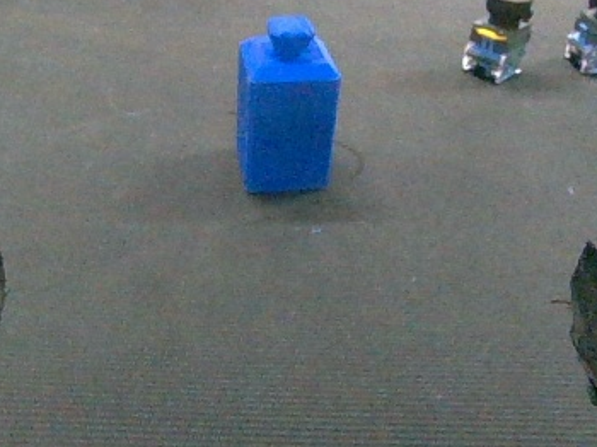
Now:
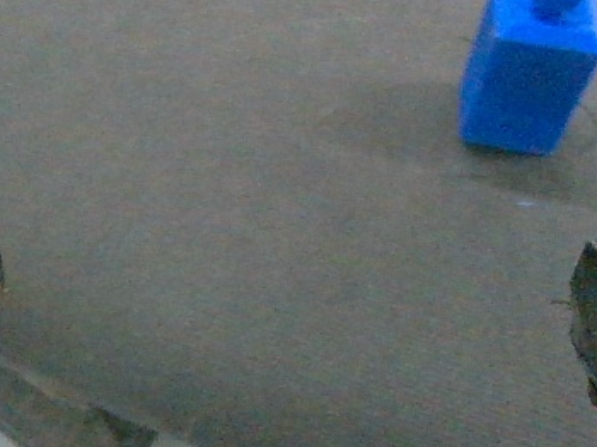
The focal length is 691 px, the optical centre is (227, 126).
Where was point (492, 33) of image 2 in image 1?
[246, 81]
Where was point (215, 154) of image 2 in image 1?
[12, 255]
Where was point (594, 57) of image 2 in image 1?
[334, 84]
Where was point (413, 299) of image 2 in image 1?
[237, 336]
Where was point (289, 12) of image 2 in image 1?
[65, 120]
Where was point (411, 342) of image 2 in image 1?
[245, 375]
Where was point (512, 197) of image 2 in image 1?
[304, 227]
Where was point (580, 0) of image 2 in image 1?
[310, 40]
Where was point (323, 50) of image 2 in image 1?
[104, 144]
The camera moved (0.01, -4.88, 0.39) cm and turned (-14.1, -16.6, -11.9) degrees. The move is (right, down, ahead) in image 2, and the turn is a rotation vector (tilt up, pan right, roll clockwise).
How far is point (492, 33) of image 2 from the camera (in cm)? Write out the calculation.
In image 1: (246, 81)
Lens distortion: small
With the camera's turn undone = (246, 81) rotated by (14.1, 16.6, 11.9) degrees = (489, -76)
Parallax in y = -76 - 33 = -109 px
Pixels from centre = -76 - 126 = -202 px
Depth = (focal length * move down - pixels from centre * move ahead) / parallax = (691 * (-4.88) - (-202) * 0.39) / (-109) = (-3372.08 - (-78.78)) / (-109) = -3293.3 / (-109) = 30.2 cm
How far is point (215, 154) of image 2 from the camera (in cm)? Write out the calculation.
In image 1: (12, 255)
Lens distortion: small
With the camera's turn undone = (12, 255) rotated by (14.1, 16.6, 11.9) degrees = (216, 57)
Parallax in y = 57 - 154 = -97 px
Pixels from centre = 57 - 126 = -69 px
Depth = (focal length * move down - pixels from centre * move ahead) / parallax = (691 * (-4.88) - (-69) * 0.39) / (-97) = (-3372.08 - (-26.91)) / (-97) = -3345.17 / (-97) = 34.5 cm
